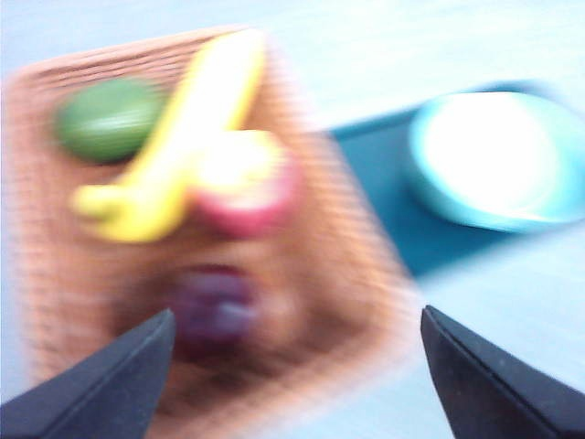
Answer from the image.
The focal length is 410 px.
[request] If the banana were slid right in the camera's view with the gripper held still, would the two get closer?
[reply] Yes.
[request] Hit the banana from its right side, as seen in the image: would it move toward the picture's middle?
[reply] No.
